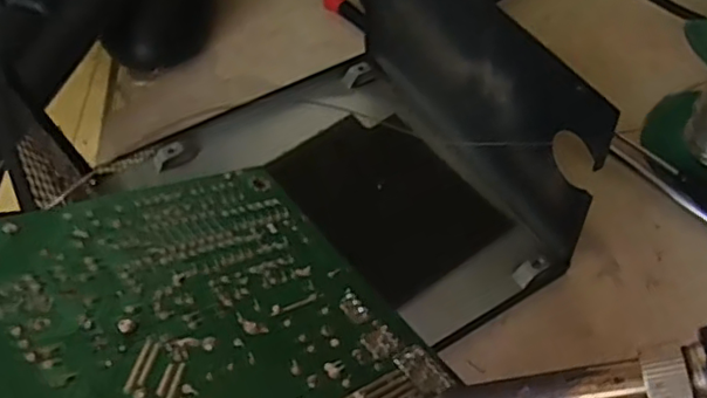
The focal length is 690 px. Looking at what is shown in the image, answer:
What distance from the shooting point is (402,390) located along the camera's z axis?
155 mm

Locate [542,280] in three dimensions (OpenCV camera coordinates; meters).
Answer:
(0.073, 0.031, 0.256)

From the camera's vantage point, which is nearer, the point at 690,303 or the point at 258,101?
the point at 690,303

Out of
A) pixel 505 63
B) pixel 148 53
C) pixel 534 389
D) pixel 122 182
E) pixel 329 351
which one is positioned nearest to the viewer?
pixel 534 389

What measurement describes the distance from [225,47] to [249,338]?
23.2 cm

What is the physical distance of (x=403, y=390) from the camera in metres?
0.155

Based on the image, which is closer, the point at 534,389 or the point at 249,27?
the point at 534,389

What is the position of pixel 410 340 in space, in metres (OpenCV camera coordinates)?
(0.014, 0.035, 0.168)

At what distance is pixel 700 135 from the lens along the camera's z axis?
277mm

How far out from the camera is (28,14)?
12.02 inches

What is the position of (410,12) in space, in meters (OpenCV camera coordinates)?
(0.024, -0.077, 0.285)

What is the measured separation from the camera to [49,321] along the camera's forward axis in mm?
146

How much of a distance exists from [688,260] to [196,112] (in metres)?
0.225

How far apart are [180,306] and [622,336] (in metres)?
0.160

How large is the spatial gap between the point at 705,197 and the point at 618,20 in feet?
0.389

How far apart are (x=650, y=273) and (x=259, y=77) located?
202mm

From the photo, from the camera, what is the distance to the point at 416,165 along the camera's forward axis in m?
0.289

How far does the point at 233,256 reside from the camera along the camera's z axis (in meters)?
0.174

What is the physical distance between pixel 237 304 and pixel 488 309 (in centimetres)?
12.0

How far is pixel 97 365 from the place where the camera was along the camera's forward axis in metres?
0.141

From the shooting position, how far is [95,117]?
0.334m

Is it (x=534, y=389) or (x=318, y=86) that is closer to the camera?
(x=534, y=389)

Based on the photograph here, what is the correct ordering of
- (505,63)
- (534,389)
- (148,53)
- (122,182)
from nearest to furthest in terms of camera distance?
(534,389) < (505,63) < (122,182) < (148,53)
